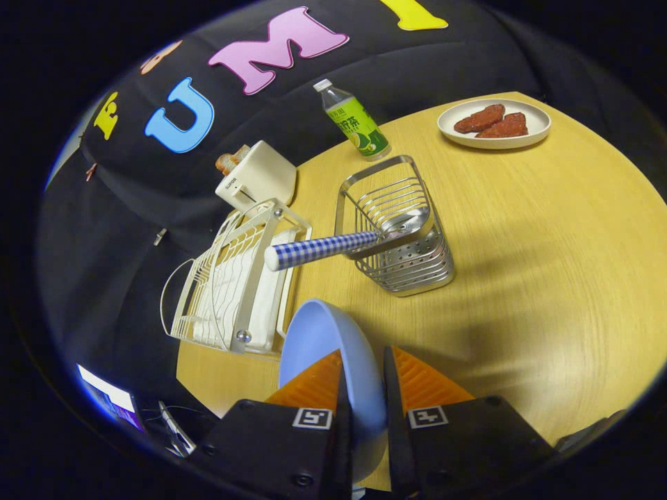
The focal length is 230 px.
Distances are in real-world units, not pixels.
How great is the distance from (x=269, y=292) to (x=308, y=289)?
73 mm

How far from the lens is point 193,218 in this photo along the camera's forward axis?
926 millimetres

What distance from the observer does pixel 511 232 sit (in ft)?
0.560

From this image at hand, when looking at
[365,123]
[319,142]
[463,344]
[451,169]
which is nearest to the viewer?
[463,344]

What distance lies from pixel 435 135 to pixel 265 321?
1.488ft

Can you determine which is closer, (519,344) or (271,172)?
(519,344)

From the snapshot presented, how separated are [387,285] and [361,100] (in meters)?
0.581

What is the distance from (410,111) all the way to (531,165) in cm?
45.7

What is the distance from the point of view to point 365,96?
475mm

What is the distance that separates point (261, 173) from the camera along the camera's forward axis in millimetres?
433

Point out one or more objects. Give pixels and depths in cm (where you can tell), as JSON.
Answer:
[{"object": "blue plate", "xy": [319, 340]}, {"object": "white dish rack", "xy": [233, 285], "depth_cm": 44.4}, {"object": "spoon", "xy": [344, 244]}, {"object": "wire basket", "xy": [399, 236]}]

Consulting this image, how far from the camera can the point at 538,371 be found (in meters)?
0.092

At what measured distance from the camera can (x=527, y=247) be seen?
0.498 feet

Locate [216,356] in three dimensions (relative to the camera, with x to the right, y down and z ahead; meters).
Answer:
(-0.267, 0.255, 0.395)

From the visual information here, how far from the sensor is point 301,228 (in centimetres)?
38.7

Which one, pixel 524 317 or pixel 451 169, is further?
pixel 451 169

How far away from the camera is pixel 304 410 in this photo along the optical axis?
64 millimetres

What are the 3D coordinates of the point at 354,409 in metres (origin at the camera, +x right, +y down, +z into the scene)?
(0.005, 0.076, 0.073)
